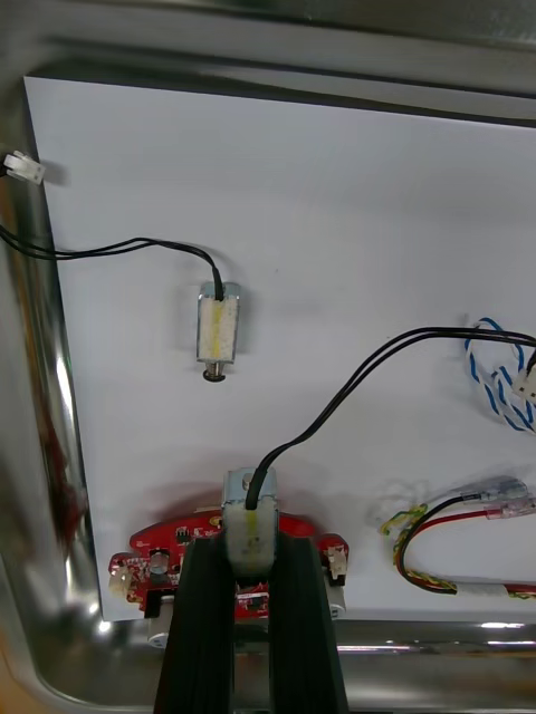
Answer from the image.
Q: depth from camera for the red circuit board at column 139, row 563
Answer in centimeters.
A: 16.3 centimeters
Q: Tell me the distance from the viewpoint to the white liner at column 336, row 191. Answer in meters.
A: 0.113 meters
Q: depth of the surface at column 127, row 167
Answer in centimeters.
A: 10.7 centimeters
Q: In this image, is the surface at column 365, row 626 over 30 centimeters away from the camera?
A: no
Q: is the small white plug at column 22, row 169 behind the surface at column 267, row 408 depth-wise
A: no
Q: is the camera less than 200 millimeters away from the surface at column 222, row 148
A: yes
